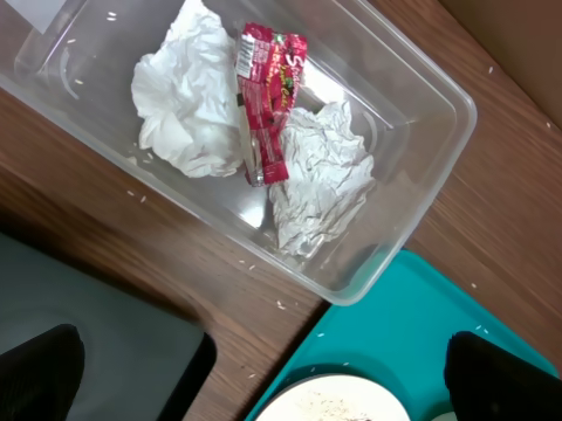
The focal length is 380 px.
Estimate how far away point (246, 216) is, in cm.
36.2
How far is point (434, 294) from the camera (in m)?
0.41
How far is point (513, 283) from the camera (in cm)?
43.3
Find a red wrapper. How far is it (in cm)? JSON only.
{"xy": [267, 99], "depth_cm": 32.6}
